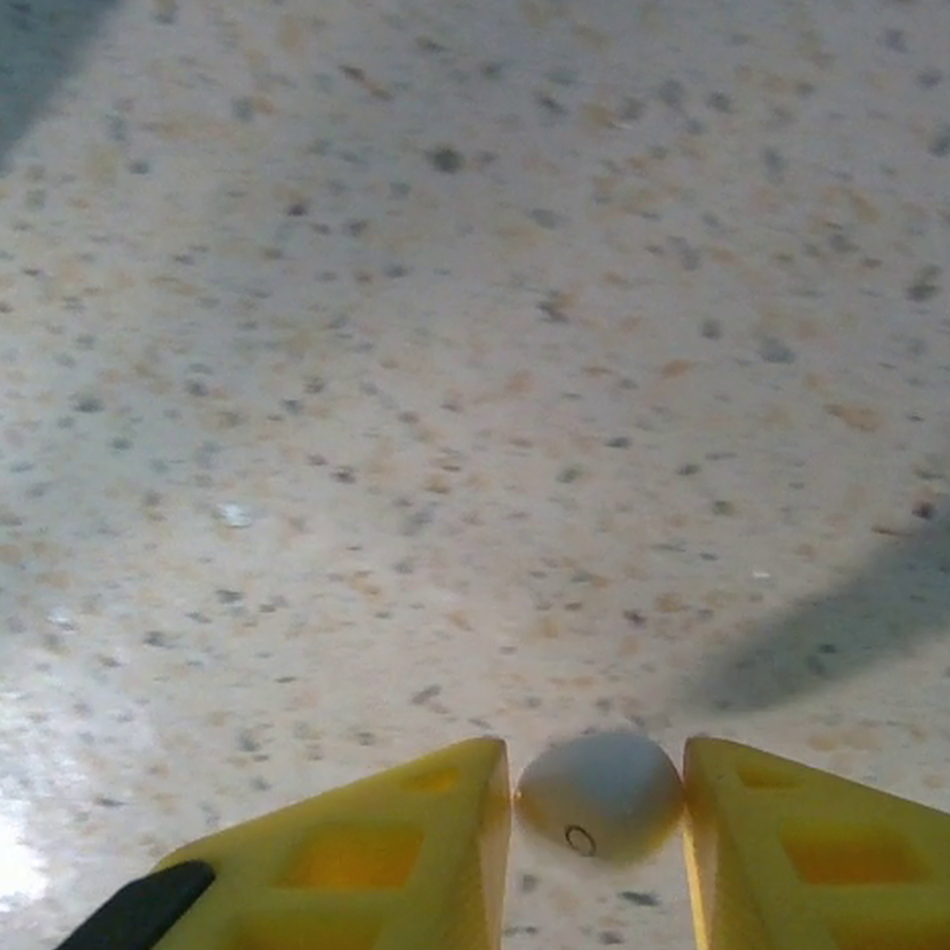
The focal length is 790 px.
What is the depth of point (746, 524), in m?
0.105
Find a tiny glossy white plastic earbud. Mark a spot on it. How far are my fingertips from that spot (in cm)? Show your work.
Where the fingertips would meet: pixel (594, 779), depth ≈ 9.3 cm
Tiny glossy white plastic earbud: pixel (601, 787), depth ≈ 9.2 cm
Ahead = object depth - fingertip depth = 9.2 - 9.3 = -0.1 cm
Right of the fingertips ≈ 0.1 cm
Down from the fingertips ≈ 0.1 cm
Straight-line distance = √(ahead² + right² + down²) = √((-0.1)² + 0.1² + 0.1²) = 0.2 cm
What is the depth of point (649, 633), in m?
0.111
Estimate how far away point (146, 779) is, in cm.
13.7
